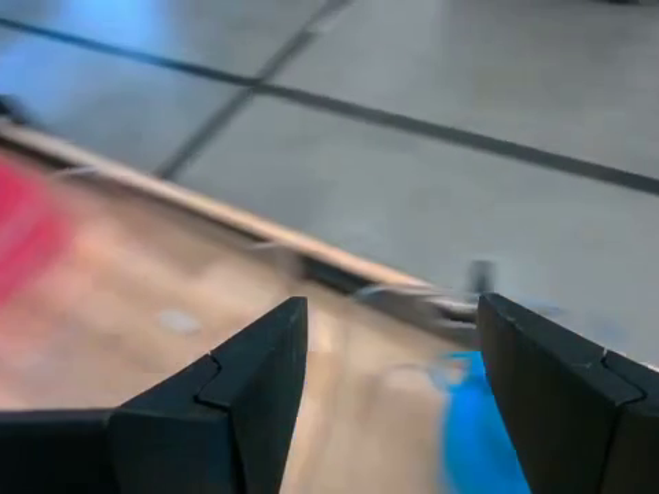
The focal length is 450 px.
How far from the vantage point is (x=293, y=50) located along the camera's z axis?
2.239 meters

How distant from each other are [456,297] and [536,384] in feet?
1.005

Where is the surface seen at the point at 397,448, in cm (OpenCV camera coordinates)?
(5.0, 14.7, 32.5)

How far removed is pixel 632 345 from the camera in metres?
1.121

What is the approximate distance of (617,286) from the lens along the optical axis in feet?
4.020

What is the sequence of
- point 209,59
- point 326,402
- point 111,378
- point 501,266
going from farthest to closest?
point 209,59, point 501,266, point 111,378, point 326,402

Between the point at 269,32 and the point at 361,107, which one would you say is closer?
the point at 361,107

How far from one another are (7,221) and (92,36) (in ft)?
8.626

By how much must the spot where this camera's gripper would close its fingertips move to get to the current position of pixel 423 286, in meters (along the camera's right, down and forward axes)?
(0.065, 0.017, 0.283)

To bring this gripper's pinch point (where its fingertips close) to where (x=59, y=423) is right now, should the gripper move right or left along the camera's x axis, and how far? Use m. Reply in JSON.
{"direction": "left", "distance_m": 0.040}

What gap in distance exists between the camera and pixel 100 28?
8.883 feet

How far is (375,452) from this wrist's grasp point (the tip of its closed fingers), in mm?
256

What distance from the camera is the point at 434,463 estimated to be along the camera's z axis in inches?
12.33

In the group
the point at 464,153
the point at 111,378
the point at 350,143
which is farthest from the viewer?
the point at 350,143

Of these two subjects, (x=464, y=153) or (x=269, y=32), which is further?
(x=269, y=32)

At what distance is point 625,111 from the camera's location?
162.4 cm

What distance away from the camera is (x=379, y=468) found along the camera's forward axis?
1.048ft

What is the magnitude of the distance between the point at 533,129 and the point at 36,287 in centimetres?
167.1

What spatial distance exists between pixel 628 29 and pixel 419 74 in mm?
974

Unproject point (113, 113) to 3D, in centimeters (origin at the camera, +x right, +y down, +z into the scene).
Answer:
(-100.8, -62.8, 215.4)

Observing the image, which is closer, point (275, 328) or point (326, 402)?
point (275, 328)

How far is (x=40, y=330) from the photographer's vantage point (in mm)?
448

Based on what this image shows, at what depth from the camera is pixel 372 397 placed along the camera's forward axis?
1.151 feet

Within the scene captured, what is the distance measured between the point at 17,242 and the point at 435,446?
484mm

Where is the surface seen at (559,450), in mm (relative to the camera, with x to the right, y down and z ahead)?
(38, 33, 71)

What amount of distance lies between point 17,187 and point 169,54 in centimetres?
211.3

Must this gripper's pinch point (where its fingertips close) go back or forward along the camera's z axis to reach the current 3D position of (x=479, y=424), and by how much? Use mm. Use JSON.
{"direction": "forward", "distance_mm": 204}
